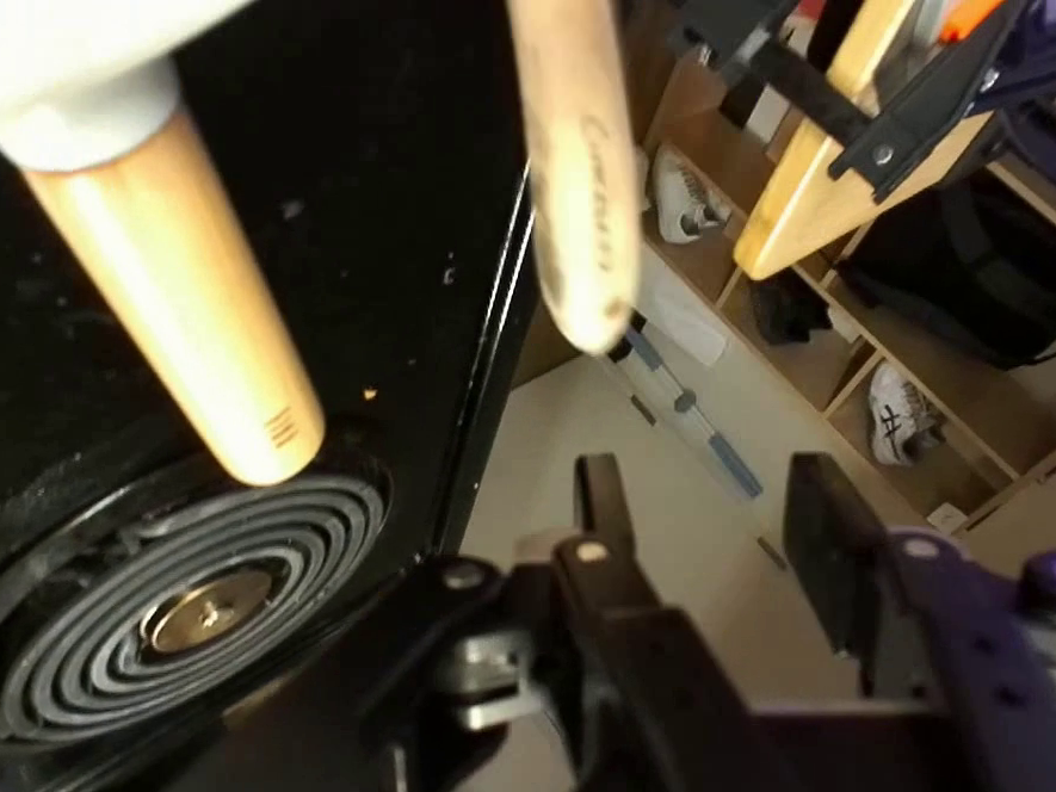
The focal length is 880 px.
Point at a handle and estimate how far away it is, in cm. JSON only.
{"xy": [139, 210], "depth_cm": 15.9}
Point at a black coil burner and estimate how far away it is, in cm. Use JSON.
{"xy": [186, 576], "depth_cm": 38.2}
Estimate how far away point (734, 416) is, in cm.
360.4
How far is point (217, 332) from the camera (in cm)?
19.8
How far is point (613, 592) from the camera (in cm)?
11.8
